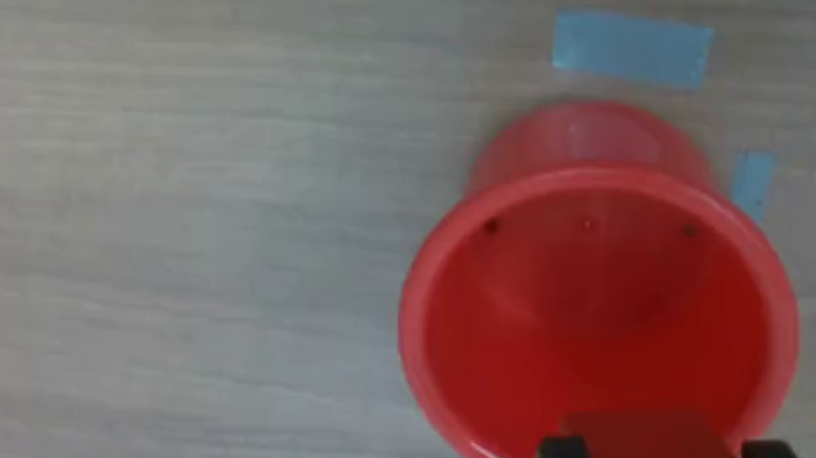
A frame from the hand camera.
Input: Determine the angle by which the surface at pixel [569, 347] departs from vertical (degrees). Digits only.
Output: 6
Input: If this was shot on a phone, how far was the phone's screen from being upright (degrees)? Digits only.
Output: 62
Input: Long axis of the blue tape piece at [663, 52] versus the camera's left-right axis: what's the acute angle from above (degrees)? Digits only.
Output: 6
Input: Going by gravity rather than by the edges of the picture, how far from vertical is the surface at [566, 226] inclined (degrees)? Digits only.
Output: 89
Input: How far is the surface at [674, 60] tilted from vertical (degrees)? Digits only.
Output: 89
